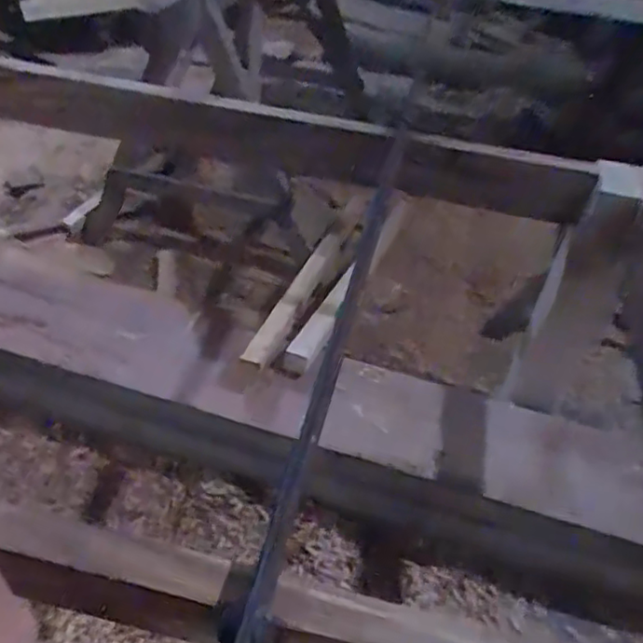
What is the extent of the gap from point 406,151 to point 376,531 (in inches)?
29.84

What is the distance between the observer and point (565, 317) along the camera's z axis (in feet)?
4.678

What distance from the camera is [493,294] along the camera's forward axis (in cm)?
189.7

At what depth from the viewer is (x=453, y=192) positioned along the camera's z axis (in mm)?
1232

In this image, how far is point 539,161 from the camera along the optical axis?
108.0 centimetres

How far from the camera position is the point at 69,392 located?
4.381 feet

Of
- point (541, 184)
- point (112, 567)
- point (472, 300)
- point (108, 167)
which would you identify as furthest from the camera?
point (108, 167)

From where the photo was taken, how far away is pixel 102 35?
2.495 m

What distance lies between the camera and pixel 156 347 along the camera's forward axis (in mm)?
1345

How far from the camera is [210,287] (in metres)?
1.905

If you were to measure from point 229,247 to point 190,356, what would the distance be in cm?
69.9

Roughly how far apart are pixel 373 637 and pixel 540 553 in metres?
0.877

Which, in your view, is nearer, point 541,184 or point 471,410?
point 541,184

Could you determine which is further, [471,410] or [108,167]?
[108,167]

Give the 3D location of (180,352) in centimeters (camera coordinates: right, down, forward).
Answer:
(-30.0, 6.6, 134.1)

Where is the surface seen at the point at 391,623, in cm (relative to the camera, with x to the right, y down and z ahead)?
(5.3, 22.7, 47.4)

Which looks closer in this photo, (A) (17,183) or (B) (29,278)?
(B) (29,278)

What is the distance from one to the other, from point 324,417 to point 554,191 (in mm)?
589

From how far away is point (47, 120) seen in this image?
123.8cm

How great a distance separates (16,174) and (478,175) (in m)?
1.710

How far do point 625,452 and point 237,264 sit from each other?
119.6 centimetres

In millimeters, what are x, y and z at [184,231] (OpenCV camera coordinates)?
(-438, -289, 2028)

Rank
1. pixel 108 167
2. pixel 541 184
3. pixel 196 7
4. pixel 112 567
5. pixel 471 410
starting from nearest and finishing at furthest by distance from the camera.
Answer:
pixel 112 567 → pixel 541 184 → pixel 471 410 → pixel 196 7 → pixel 108 167
